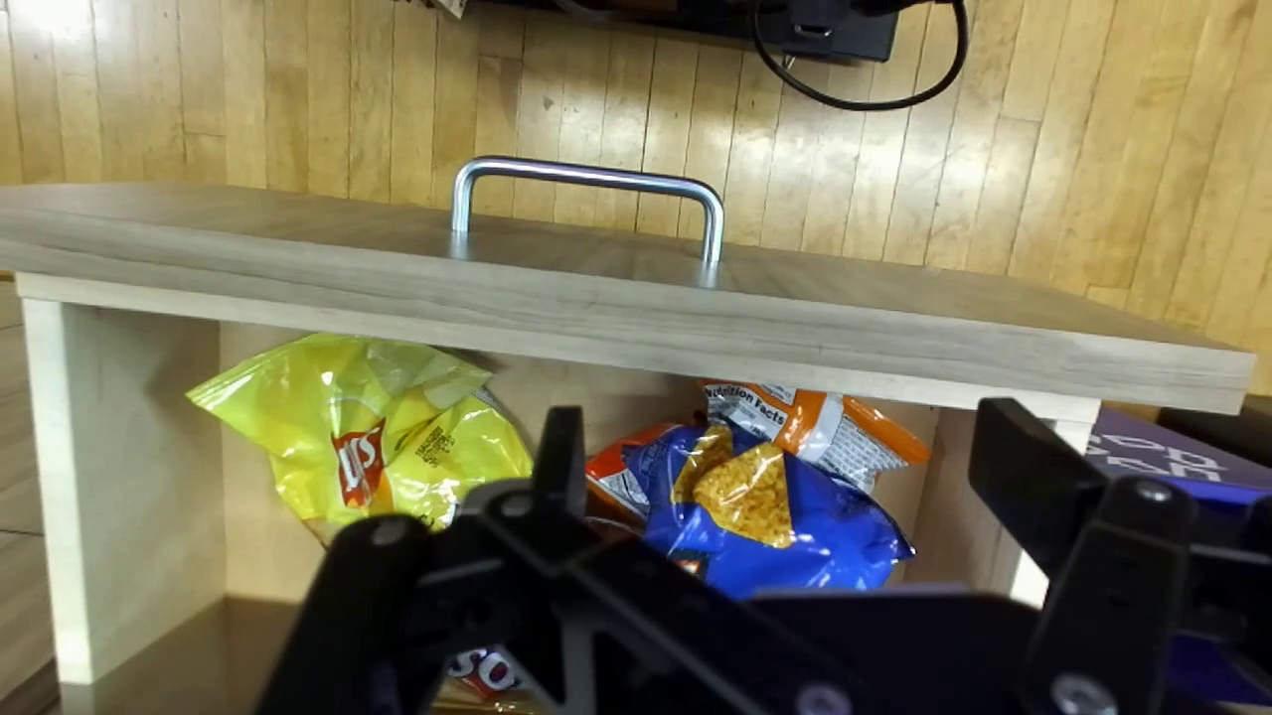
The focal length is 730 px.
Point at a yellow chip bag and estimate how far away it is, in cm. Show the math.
Location: (398, 437)
Edge pixels: (273, 481), (484, 369)
Apparent size = √((484 − 273)² + (481 − 369)²) = 239 px
Actual size ≈ 10.5 cm
Distance = focal length × actual size / apparent size = 730 × 10.5 / 239 = 32.1 cm
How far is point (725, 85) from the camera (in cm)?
96.1
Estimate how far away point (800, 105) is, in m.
0.964
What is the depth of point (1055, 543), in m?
0.127
